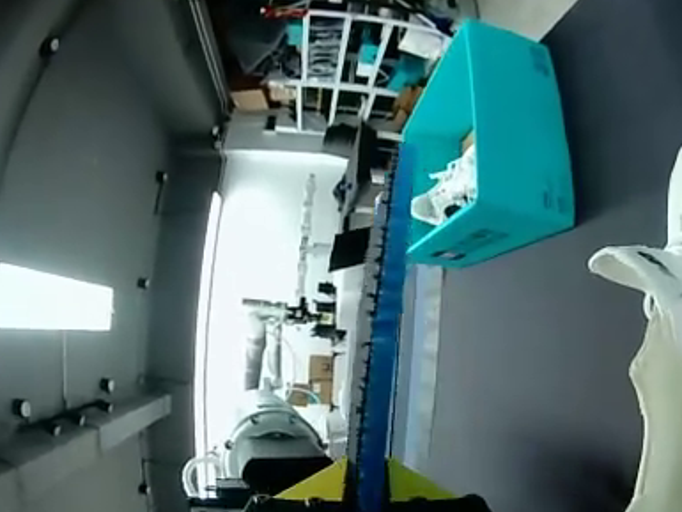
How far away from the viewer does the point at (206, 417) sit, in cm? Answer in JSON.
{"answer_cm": 448.2}
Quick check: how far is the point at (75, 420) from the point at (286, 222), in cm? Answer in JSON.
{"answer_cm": 346.9}
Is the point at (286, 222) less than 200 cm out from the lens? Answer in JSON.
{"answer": false}
